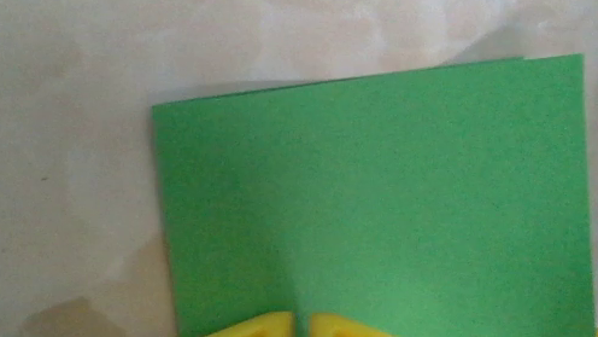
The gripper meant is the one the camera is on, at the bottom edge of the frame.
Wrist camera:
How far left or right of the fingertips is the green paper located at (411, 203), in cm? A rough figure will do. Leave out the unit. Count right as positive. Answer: +2
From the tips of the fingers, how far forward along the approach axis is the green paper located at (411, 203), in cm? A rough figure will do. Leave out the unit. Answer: 1
